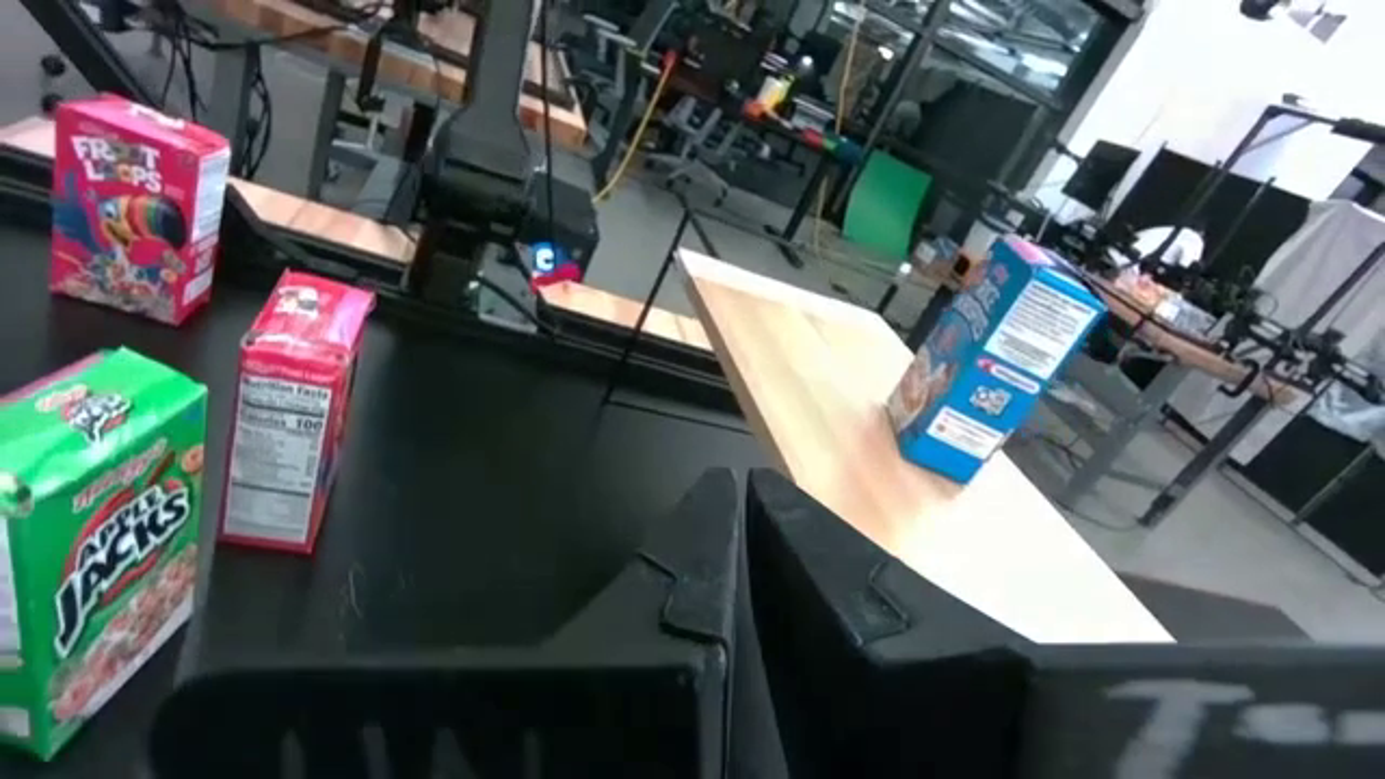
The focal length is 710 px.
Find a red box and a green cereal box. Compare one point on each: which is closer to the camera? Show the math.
Red box: at (141, 163), depth ≈ 40.3 cm
Green cereal box: at (102, 425), depth ≈ 21.6 cm
Compare the depths: 21.6 < 40.3
Closer to the camera: green cereal box
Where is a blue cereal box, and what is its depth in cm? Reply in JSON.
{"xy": [1022, 314], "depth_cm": 33.6}
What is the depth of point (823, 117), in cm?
431.1
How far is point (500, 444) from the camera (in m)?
0.496
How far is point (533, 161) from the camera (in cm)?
55.0
